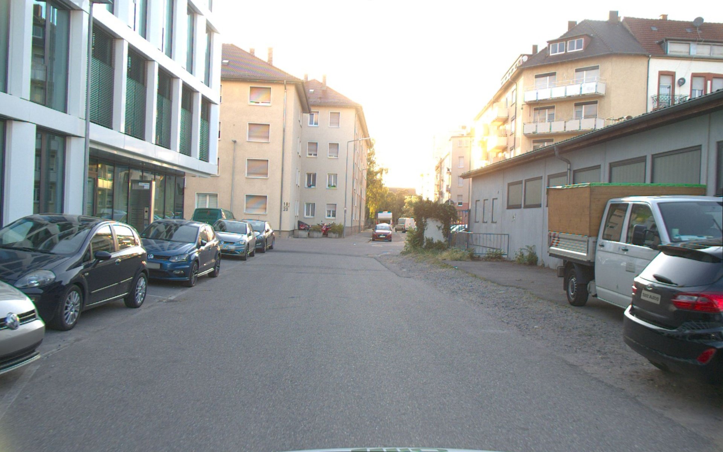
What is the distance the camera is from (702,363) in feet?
16.9

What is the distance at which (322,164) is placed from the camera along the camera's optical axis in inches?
2579

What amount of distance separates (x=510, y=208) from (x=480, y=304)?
13.6 meters

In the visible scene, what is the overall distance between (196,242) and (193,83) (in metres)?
14.2

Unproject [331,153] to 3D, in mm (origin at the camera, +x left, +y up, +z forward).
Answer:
(3902, 7149, 65726)

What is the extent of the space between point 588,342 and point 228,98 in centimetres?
4428

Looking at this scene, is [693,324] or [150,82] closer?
[693,324]

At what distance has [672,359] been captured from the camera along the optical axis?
18.2ft

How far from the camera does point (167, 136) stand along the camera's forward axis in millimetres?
24867

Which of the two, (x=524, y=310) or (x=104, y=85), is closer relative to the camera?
(x=524, y=310)

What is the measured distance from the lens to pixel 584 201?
1072 centimetres

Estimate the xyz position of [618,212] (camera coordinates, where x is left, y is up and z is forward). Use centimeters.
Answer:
(-418, 16, 1014)

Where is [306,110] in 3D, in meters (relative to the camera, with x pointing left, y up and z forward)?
(6.04, 10.56, 60.46)

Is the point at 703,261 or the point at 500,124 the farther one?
the point at 500,124

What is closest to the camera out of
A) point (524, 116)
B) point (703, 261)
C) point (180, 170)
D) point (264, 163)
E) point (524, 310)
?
point (703, 261)

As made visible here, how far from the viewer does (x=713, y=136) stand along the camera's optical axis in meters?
12.1

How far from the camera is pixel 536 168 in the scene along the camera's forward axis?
22.0m

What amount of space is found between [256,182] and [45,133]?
107 ft

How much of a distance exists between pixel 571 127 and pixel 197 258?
143 ft

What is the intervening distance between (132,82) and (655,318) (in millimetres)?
19642

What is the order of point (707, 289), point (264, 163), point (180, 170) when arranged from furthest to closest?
point (264, 163) → point (180, 170) → point (707, 289)

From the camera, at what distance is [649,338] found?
5933mm

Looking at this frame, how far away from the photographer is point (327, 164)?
65467 millimetres
